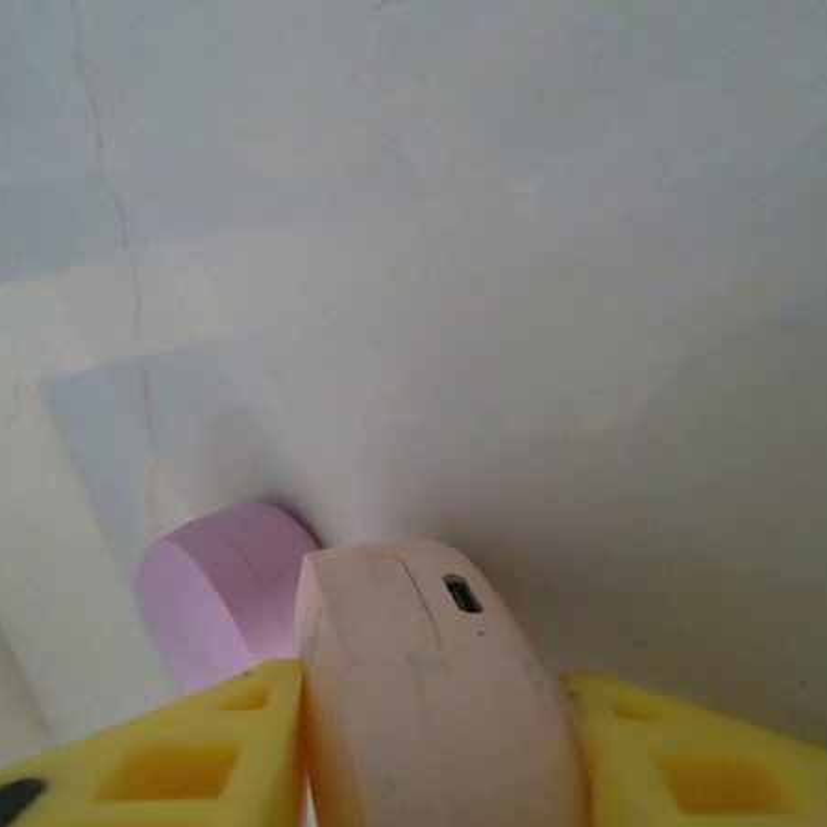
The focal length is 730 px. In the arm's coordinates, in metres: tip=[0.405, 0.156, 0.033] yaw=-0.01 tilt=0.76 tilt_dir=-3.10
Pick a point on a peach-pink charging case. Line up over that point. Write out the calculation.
Peach-pink charging case: pixel (426, 715)
Going straight down, the gripper lands at: (537, 629)
Gap right in the picture ≈ 0.010 m (measured in the arm's xy plane; from this camera angle, the point appears left of the landing spot)
Gap up in the picture ≈ 0.017 m (measured in the arm's xy plane; from this camera angle, the point appears below the landing spot)
Picture right, in the arm's axes = (cos(yaw), sin(yaw)) = (cos(-0.01), sin(-0.01)) = (1.000, -0.010)
Picture up, in the arm's axes = (-sin(yaw), cos(yaw)) = (0.010, 1.000)
Move = gap right × picture right + gap up × picture up = 0.010 × (1.000, -0.010) + 0.017 × (0.010, 1.000) = (0.010, 0.017) m
Goal = tip + move = (0.405, 0.156) + (0.010, 0.017) = (0.415, 0.173) m
Distance to move = √(0.010² + 0.017²) = 0.01972 m
Lined up before the move (within 0.02 m)? 0.01972 < 0.02, so yes
